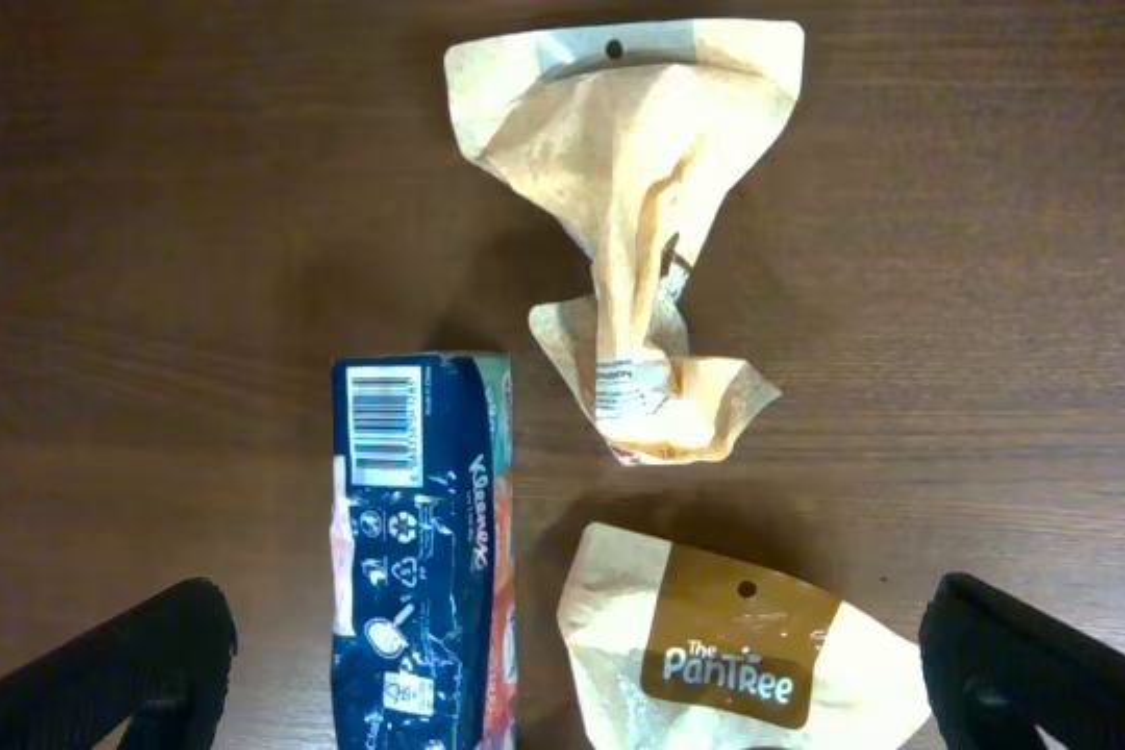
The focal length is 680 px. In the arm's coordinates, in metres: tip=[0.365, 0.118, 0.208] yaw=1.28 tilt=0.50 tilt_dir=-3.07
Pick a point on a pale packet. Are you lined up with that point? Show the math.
Pale packet: pixel (728, 659)
Going straight down, the gripper lands at: (676, 469)
Offset right in the picture ≈ 0.021 m
Offset up in the picture ≈ -0.080 m
Picture right, in the arm's axes = (cos(yaw), sin(yaw)) = (cos(1.28), sin(1.28)) = (0.287, 0.958)
Picture up, in the arm's axes = (-sin(yaw), cos(yaw)) = (-0.958, 0.287)
Move = offset right × picture right + offset up × picture up = 0.021 × (0.287, 0.958) + (-0.080) × (-0.958, 0.287) = (0.083, -0.003) m
Goal = tip + move = (0.365, 0.118) + (0.083, -0.003) = (0.448, 0.115) m
Distance to move = √(0.083² + (-0.003)²) = 0.083 m
Lined up (within 0.02 m)? 0.083 ≥ 0.02, so no
